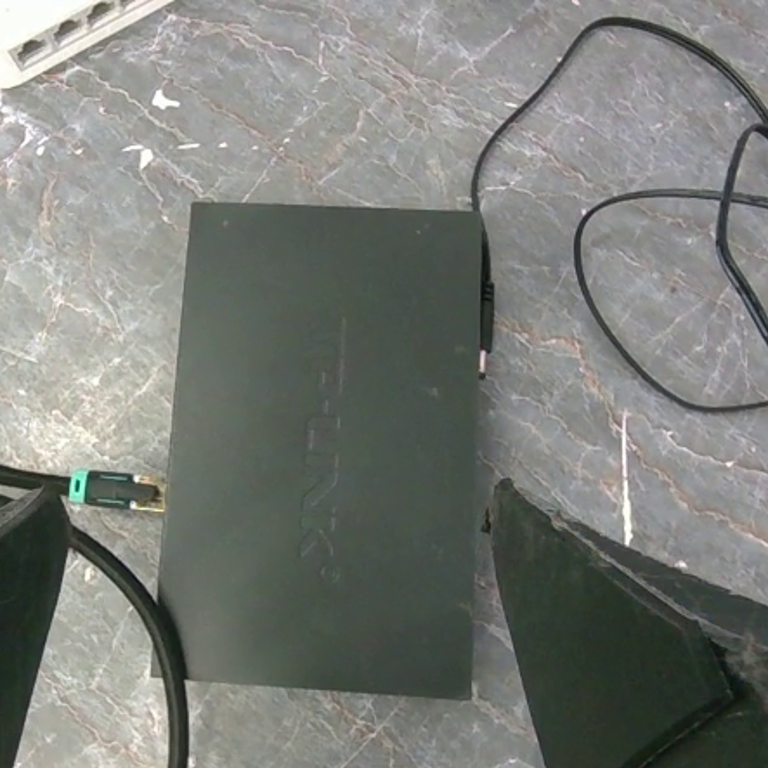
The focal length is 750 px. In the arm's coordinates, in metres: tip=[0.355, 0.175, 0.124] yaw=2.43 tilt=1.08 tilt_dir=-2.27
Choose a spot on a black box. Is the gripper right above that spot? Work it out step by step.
Black box: at (321, 515)
Where the gripper would land: (288, 526)
Error right in the image ~ 0.011 m
Error up in the image ~ 0.004 m
Image right, in the arm's axes = (cos(yaw), sin(yaw)) = (cos(2.43), sin(2.43)) = (-0.757, 0.653)
Image up, in the arm's axes = (-sin(yaw), cos(yaw)) = (-0.653, -0.757)
Move = error right * image right + error up * image up = 0.011 * (-0.757, 0.653) + 0.004 * (-0.653, -0.757) = (-0.011, 0.004) m
Target = tip + move = (0.355, 0.175) + (-0.011, 0.004) = (0.344, 0.179) m
Length of the move = sqrt((-0.011)**2 + 0.004**2) = 0.012 m
Lined up (within 0.02 m)? 0.012 < 0.02, so yes
